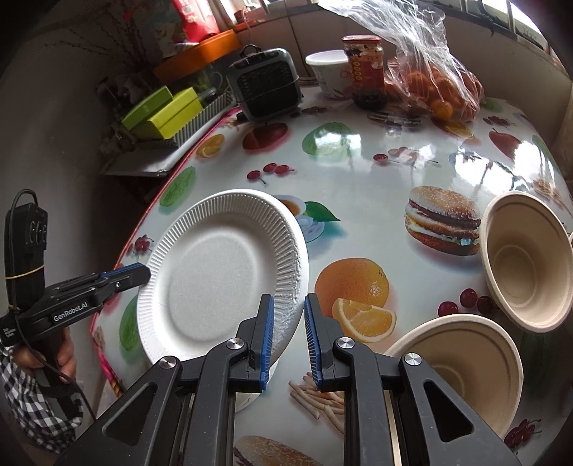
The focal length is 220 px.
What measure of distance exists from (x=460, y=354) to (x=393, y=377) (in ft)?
0.348

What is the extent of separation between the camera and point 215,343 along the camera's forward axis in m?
0.144

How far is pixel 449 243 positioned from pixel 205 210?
0.236 metres

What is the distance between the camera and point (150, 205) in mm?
363

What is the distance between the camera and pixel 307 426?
13.3 centimetres

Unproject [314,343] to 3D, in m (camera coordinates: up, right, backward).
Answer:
(-0.040, 0.012, -0.082)

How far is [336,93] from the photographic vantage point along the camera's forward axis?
13.71 inches

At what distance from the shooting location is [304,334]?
17.5 cm

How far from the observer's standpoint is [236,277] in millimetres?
164

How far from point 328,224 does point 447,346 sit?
0.522 ft

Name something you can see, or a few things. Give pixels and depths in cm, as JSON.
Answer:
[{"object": "held plate", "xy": [218, 276], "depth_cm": 17.0}, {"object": "round table", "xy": [358, 172], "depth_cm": 24.5}]

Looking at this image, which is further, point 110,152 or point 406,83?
point 110,152

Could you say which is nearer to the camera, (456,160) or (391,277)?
(391,277)

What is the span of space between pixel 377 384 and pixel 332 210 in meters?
0.193

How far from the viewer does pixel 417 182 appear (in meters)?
0.214

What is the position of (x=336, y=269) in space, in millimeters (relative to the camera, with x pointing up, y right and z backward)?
(-23, 46, -196)

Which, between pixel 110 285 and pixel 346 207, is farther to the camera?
pixel 346 207

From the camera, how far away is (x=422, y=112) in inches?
10.62
